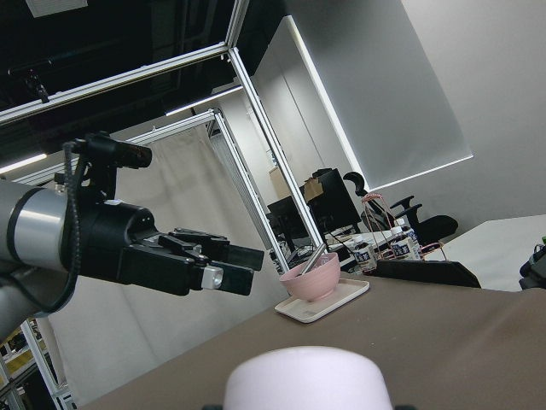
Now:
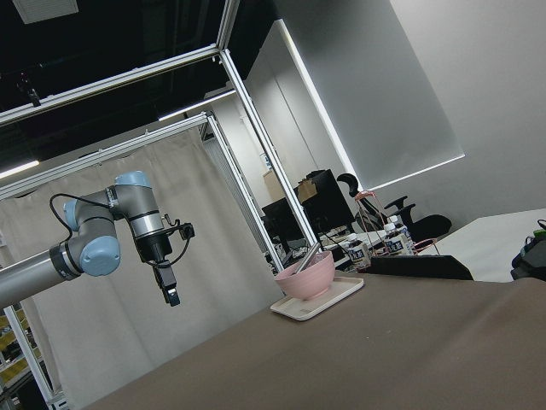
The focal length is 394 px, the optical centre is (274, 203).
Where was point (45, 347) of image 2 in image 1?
[51, 339]
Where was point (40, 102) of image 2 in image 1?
[48, 98]
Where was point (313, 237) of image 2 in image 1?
[319, 238]
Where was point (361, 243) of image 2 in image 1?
[367, 245]
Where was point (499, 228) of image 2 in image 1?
[507, 233]
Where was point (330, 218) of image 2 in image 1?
[336, 217]
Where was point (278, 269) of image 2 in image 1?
[283, 268]
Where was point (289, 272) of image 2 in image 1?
[295, 272]
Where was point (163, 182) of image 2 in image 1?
[169, 179]
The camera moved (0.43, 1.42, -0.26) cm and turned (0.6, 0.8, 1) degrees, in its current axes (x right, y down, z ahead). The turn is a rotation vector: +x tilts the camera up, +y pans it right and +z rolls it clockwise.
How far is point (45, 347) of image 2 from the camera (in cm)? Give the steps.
Same point in image 1: (51, 339)
Lens distortion: small
Corrected for the turn = (51, 339) rotated by (-0.6, -0.8, -1) degrees = (45, 349)
Shift in y = 349 − 347 = 2 px, too small to triangulate
Depth by eye ≈ 177.4 cm
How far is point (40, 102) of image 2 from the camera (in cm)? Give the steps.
Same point in image 1: (48, 98)
Lens distortion: small
Corrected for the turn = (48, 98) rotated by (-0.6, -0.8, -1) degrees = (39, 106)
Shift in y = 106 − 102 = 4 px, too small to triangulate
Depth by eye ≈ 127.8 cm
